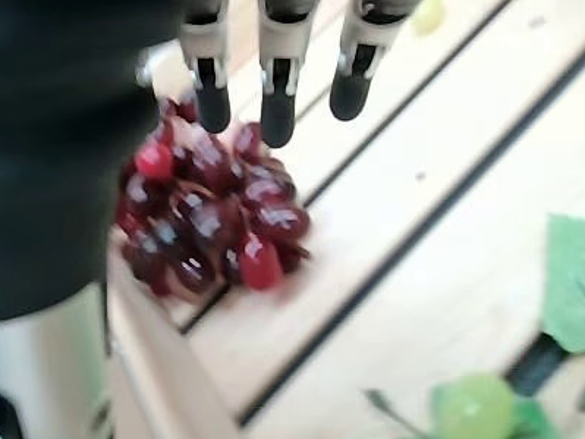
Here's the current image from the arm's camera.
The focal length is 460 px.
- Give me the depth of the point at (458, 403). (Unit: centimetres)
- It's about 19.3cm away.
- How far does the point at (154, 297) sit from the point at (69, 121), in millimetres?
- Roughly 241mm.
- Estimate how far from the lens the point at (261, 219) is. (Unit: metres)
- Maybe 0.255m.
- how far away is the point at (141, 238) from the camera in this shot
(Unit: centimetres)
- The camera is 27.5cm from the point at (141, 238).
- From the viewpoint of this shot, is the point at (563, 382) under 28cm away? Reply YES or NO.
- YES.
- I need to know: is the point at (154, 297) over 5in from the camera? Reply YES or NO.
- YES.
